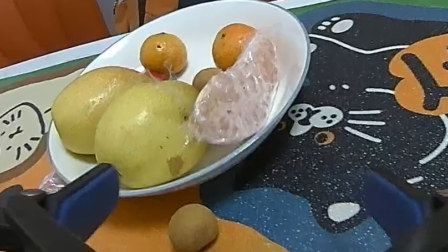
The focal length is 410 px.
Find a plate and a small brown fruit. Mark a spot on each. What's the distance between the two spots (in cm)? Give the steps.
Plate: pixel (284, 84), depth ≈ 26.2 cm
Small brown fruit: pixel (193, 228), depth ≈ 21.1 cm
Gap in the image plane ≈ 9.3 cm
Depth gap = 26.2 - 21.1 = 5.1 cm
Total distance = sqrt(gap in the image plane^2 + depth gap^2) = sqrt(9.3^2 + 5.1^2) = 10.6 cm
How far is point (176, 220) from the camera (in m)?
0.216
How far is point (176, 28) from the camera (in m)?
0.376
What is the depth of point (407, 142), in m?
0.233
